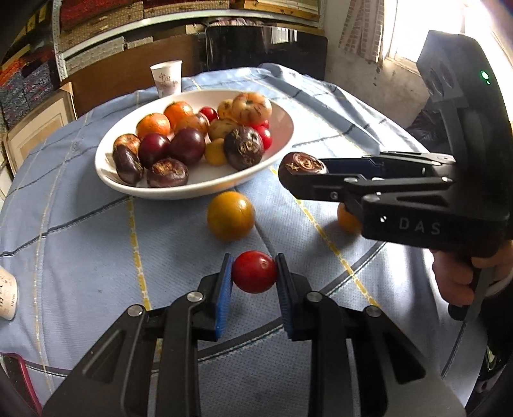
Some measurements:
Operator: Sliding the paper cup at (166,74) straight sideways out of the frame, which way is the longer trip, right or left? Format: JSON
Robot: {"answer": "right"}
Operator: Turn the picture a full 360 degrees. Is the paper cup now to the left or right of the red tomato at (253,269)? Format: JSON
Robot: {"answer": "left"}
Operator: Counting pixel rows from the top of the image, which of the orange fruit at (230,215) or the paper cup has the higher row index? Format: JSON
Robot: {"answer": "the orange fruit"}
